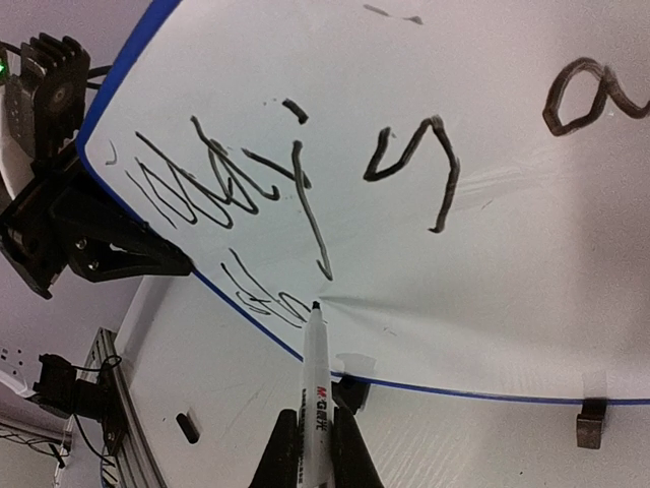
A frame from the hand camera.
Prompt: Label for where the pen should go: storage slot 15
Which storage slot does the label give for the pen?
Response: Slot 15

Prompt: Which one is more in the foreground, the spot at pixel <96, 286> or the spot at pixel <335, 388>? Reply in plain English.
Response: Looking at the spot at pixel <96, 286> and the spot at pixel <335, 388>, the camera sits closer to the spot at pixel <335, 388>.

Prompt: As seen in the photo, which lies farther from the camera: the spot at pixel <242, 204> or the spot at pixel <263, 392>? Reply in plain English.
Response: Of the spot at pixel <242, 204> and the spot at pixel <263, 392>, the one with the larger depth is the spot at pixel <263, 392>.

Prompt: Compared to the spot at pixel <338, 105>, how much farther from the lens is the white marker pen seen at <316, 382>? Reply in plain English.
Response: From the viewpoint, the white marker pen seen at <316, 382> is farther than the spot at pixel <338, 105> by approximately 35 millimeters.

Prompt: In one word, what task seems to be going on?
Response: Writing

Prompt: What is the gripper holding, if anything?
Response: The gripper is holding a white marker with a dark tip.

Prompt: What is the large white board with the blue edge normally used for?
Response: It is normally used for writing or drawing things that can be wiped off later.

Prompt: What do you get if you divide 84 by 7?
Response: Dividing 84 by 7 gives 12.

